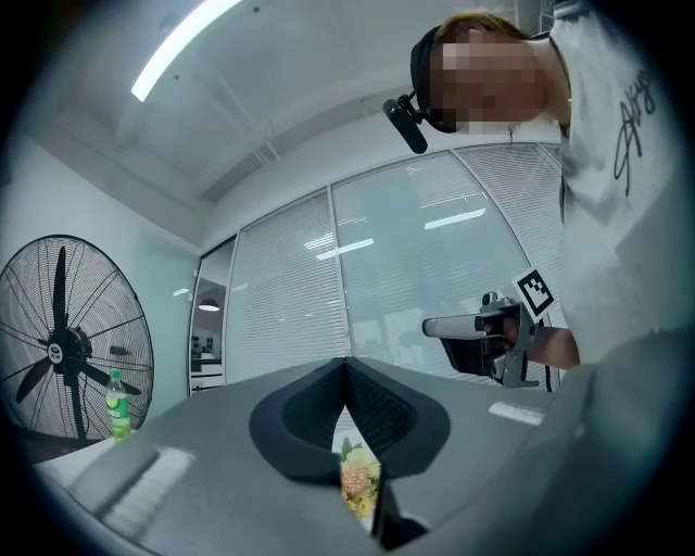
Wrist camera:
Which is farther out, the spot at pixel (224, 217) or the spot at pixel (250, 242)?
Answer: The spot at pixel (224, 217) is further away.
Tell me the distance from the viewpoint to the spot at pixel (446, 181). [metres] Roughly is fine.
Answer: Roughly 1.0 m from the viewpoint.
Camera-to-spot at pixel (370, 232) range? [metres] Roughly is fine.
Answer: 1.0 m or so.
